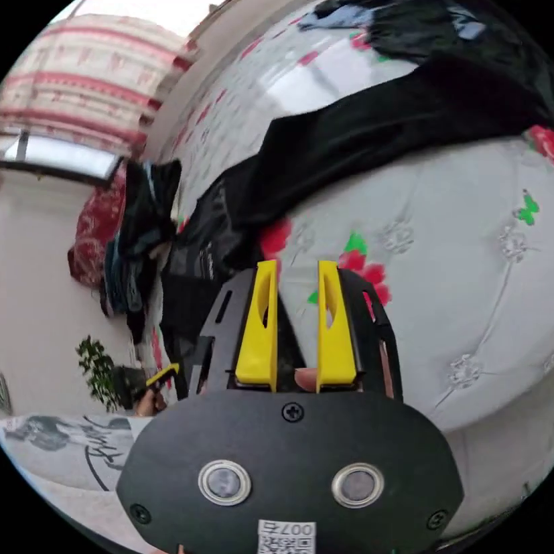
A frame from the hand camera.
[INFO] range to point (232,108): 50.1cm
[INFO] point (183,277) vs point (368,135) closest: point (368,135)
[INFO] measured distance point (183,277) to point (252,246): 31.0cm
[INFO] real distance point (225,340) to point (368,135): 26.6cm
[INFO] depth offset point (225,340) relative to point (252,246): -22.7cm
